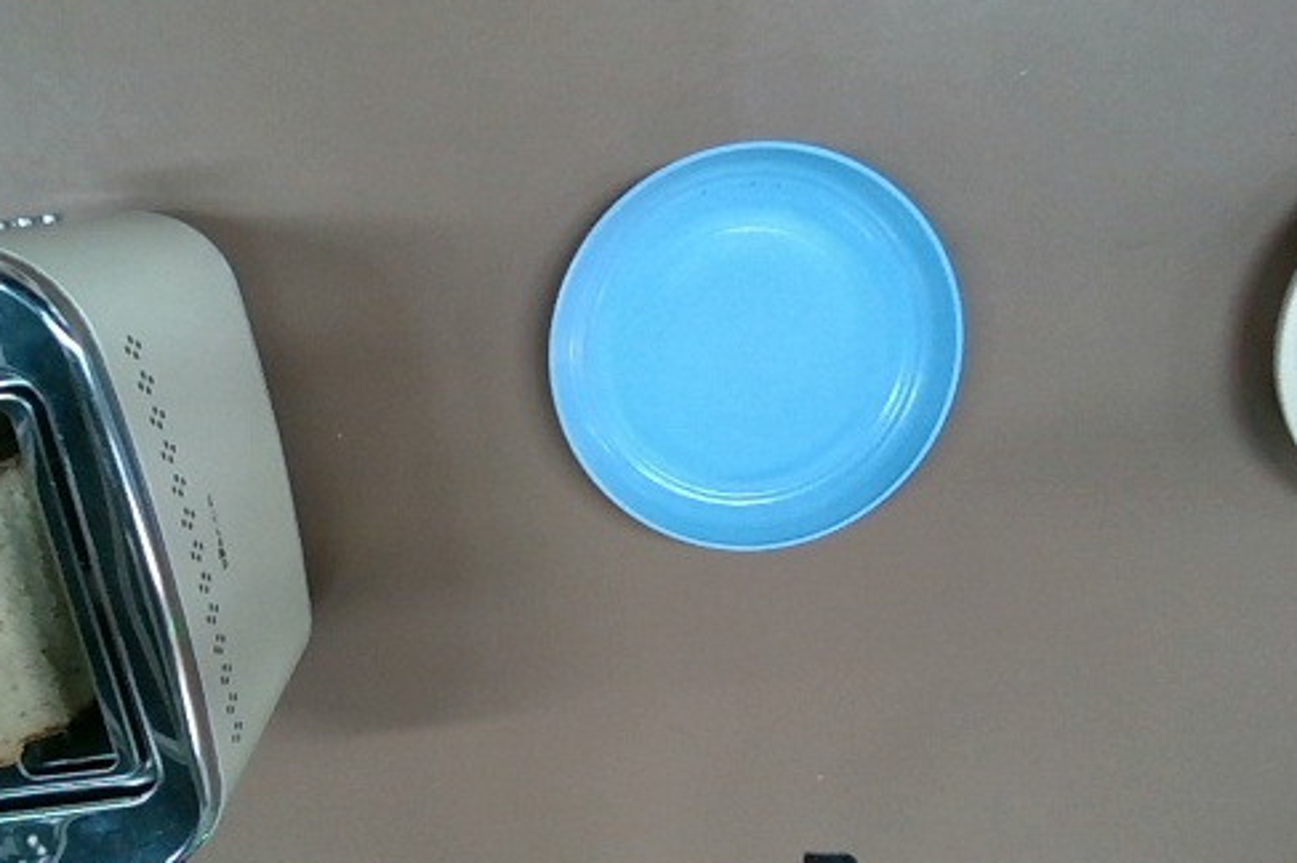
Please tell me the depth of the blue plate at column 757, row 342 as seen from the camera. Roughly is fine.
Roughly 0.51m
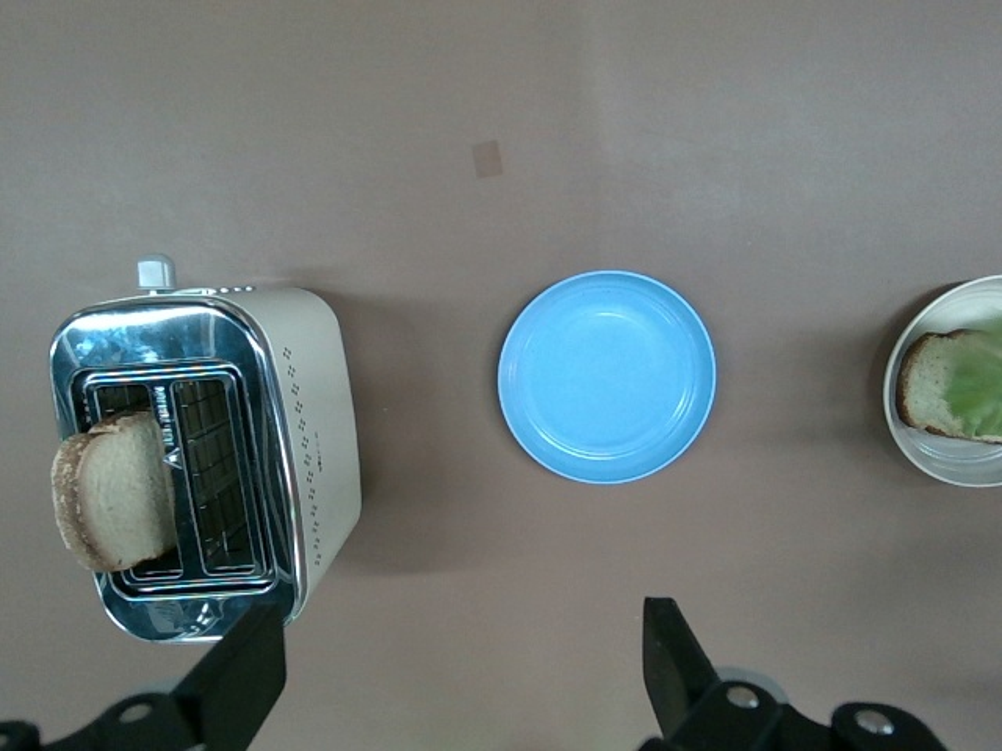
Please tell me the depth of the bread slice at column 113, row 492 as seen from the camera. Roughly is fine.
Roughly 0.39m
